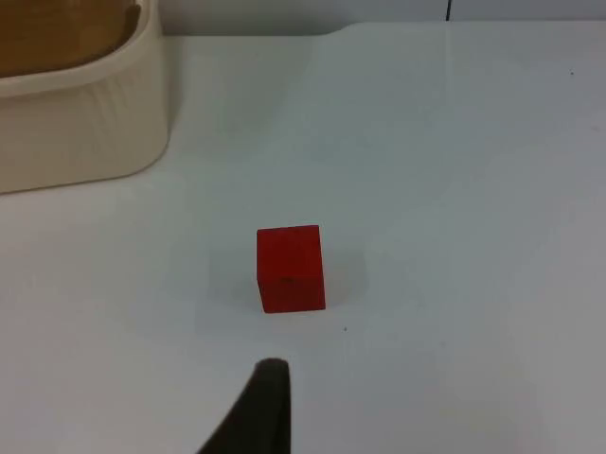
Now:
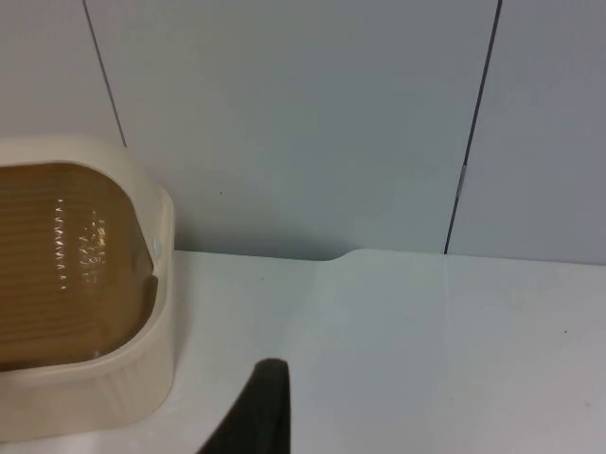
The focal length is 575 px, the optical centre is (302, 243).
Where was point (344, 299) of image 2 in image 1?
[341, 66]
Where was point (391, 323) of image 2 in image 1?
[391, 81]
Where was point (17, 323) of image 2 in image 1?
out of view
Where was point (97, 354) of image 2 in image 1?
[80, 61]
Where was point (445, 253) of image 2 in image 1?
[447, 20]
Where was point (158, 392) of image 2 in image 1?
[153, 139]
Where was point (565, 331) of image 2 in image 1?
[573, 74]
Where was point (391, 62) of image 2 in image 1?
out of view
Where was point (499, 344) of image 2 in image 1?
[504, 89]
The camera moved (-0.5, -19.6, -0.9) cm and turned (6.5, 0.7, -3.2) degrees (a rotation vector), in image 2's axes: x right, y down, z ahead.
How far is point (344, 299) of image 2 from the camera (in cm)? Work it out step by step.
Match in image 1: (341, 66)
Lens distortion: small
Without the rotation = (341, 66) rotated by (-6.5, -0.7, 3.2) degrees = (341, 138)
Disparity in y = 138 − 299 = -161 px
Pixels from centre = 138 − 243 = -105 px
Depth = (focal length × move down − pixels from centre × move ahead) ÷ disparity = (575 × (-19.6) − (-105) × (-0.9)) ÷ (-161) = (-11270 − 94.5) ÷ (-161) = -11364.5 ÷ (-161) = 70.6 cm
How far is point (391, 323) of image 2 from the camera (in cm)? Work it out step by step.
Match in image 1: (391, 81)
Lens distortion: small
Without the rotation = (391, 81) rotated by (-6.5, -0.7, 3.2) degrees = (389, 155)
Disparity in y = 155 − 323 = -168 px
Pixels from centre = 155 − 243 = -88 px
Depth = (focal length × move down − pixels from centre × move ahead) ÷ disparity = (575 × (-19.6) − (-88) × (-0.9)) ÷ (-168) = (-11270 − 79.2) ÷ (-168) = -11349.2 ÷ (-168) = 67.6 cm
